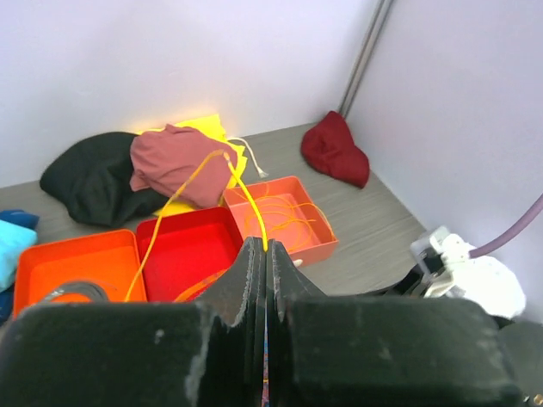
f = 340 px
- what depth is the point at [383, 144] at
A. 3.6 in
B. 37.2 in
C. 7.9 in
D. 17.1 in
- B
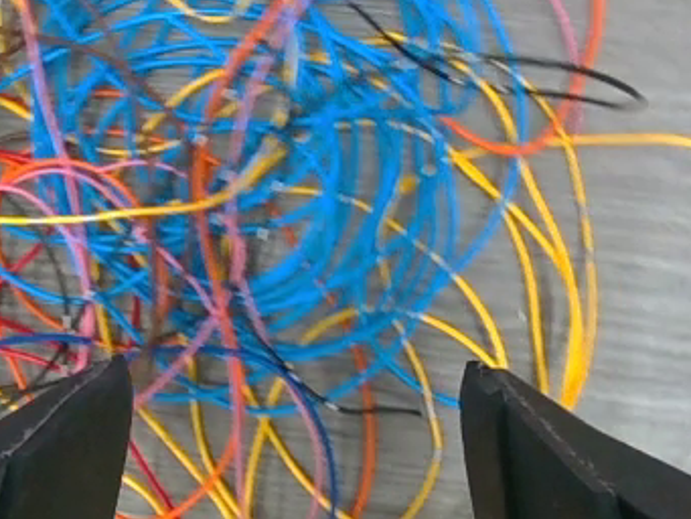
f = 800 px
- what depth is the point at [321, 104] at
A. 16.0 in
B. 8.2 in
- B
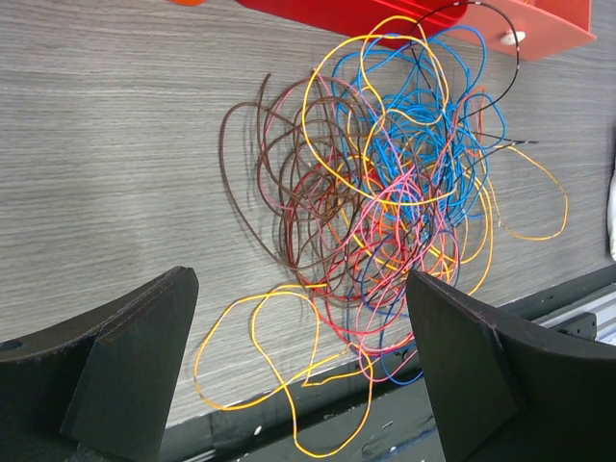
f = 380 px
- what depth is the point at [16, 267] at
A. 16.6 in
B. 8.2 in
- B
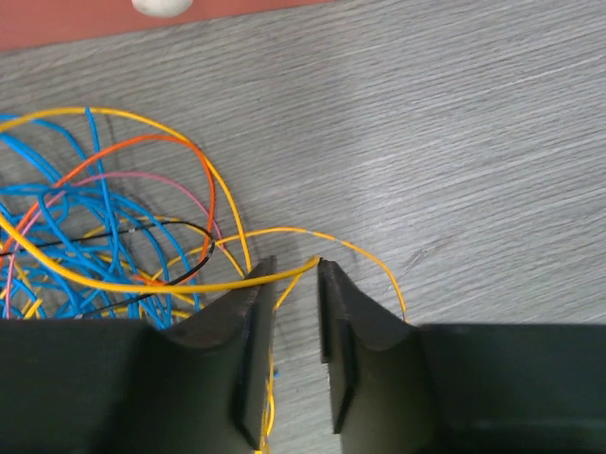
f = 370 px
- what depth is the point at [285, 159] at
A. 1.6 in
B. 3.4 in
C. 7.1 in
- C
